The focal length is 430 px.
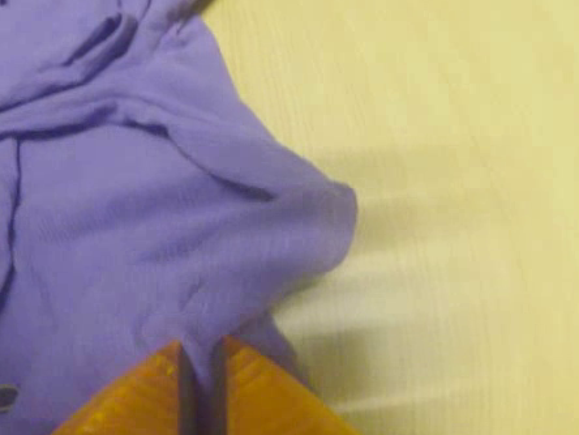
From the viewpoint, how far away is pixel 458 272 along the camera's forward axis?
7.40 inches

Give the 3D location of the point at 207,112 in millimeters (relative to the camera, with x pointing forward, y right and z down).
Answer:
(211, -42, -62)

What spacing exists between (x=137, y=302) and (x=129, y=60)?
0.159 m

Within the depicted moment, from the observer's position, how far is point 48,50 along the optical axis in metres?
0.212

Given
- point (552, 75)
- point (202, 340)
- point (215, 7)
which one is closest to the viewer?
point (202, 340)

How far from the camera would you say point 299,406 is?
4.22 inches

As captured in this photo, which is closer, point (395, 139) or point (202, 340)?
point (202, 340)

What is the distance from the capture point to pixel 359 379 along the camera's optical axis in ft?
0.568

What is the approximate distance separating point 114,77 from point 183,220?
10.8cm

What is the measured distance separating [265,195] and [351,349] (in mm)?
89

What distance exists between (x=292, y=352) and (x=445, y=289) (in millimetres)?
76

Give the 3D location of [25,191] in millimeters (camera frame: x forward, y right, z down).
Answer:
(209, -152, -14)

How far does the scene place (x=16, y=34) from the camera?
0.257 m

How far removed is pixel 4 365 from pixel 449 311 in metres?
0.221

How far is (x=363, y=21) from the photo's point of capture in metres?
0.249

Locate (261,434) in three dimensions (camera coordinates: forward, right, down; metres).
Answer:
(0.093, -0.004, 0.062)

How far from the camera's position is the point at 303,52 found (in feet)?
0.788

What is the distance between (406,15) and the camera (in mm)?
249

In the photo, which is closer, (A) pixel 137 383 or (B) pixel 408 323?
(A) pixel 137 383

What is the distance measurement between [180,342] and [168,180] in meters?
0.095

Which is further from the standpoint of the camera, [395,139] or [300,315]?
[395,139]

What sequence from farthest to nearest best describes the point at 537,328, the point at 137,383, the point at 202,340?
1. the point at 537,328
2. the point at 202,340
3. the point at 137,383

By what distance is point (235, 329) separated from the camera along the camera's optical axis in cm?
16.5
